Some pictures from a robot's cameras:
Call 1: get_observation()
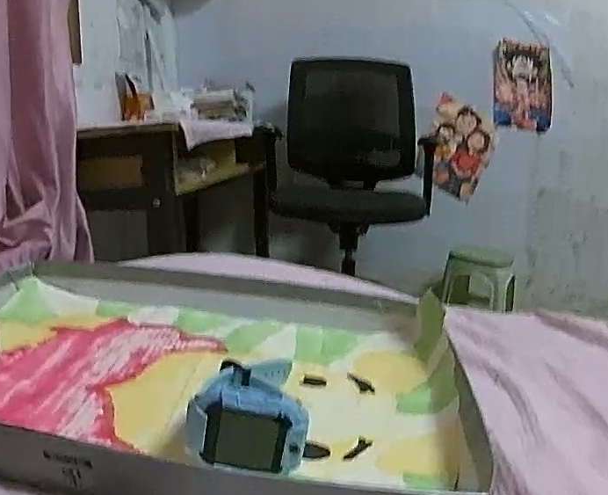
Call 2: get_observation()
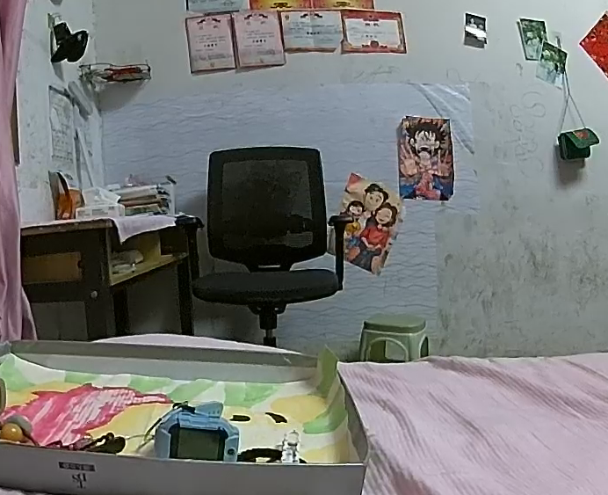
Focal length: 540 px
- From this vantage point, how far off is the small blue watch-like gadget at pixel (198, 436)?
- 32.6cm
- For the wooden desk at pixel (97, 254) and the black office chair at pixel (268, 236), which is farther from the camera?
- The black office chair
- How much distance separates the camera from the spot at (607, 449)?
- 39.6cm
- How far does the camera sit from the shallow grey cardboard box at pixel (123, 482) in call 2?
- 28.8cm
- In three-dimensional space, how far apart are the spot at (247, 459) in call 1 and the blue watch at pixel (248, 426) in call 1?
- 1.7cm
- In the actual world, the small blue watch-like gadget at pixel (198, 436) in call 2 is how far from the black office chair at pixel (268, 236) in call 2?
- 176.4cm
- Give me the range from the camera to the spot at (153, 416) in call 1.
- 27.6cm
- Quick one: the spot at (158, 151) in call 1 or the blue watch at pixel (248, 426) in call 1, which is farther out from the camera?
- The spot at (158, 151) in call 1
